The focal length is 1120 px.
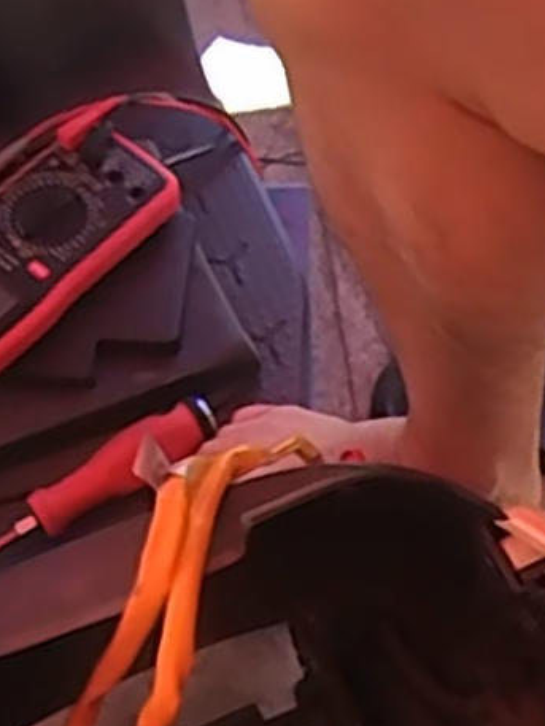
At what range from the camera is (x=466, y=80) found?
344 mm

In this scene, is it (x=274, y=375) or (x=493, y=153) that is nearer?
(x=493, y=153)

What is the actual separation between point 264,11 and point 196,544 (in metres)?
0.172

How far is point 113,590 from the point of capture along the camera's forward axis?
35.4 centimetres

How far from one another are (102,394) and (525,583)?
15.15 inches

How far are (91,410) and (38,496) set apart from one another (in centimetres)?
5.9

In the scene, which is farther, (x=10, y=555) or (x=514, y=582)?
(x=10, y=555)

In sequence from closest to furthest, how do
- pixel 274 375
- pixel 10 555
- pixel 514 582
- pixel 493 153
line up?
pixel 514 582 → pixel 493 153 → pixel 10 555 → pixel 274 375

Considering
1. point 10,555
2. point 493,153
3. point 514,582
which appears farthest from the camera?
point 10,555

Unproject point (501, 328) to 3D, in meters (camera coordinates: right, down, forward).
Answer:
(0.092, -0.014, 0.453)

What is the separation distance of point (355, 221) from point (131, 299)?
9.71 inches

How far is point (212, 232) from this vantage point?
2.393ft

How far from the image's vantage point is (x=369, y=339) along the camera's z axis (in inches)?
38.93

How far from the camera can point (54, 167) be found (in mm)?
671

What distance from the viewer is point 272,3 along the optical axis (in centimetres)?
35.9

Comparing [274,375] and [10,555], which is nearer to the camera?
[10,555]

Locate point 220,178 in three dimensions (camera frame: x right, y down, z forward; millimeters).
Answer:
(-35, -123, 767)

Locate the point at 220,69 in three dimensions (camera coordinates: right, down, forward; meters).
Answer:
(-0.050, -0.281, 1.099)

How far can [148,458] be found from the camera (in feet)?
1.161

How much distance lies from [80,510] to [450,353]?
9.74 inches

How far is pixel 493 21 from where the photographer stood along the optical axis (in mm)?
316

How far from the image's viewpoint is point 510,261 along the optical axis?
16.64 inches

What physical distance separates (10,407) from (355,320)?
43.3 centimetres
